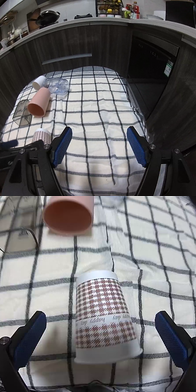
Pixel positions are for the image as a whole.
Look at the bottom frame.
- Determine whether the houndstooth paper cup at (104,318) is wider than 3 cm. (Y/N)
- Y.
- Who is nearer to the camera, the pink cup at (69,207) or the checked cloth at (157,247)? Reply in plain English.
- Between the pink cup at (69,207) and the checked cloth at (157,247), the one closer to the camera is the pink cup.
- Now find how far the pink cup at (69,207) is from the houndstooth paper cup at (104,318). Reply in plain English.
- The segment joining the houndstooth paper cup at (104,318) and the pink cup at (69,207) has a length of 17.4 cm.
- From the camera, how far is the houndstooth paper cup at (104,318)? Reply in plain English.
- From where the picture was taken, the houndstooth paper cup at (104,318) is about 11.9 cm away.
